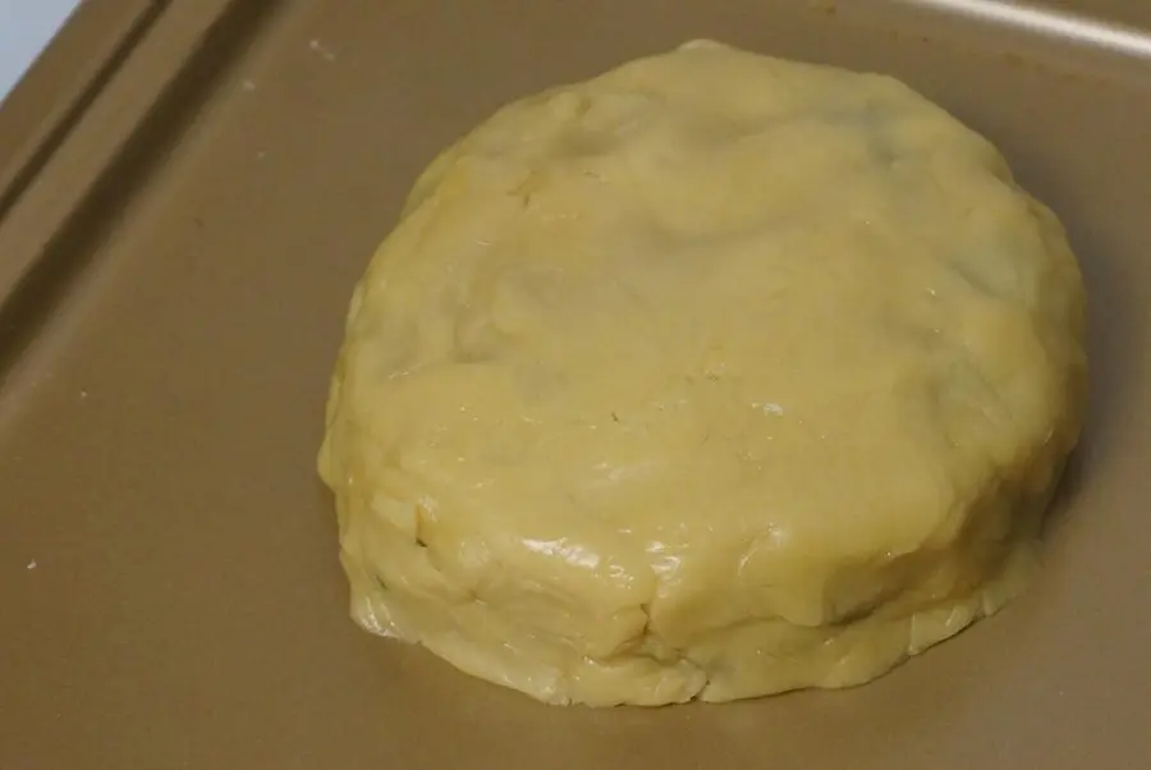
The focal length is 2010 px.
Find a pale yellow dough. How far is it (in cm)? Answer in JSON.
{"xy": [704, 385], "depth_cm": 38.5}
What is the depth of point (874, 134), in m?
0.422
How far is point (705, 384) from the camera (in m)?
0.385
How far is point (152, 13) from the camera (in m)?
0.498
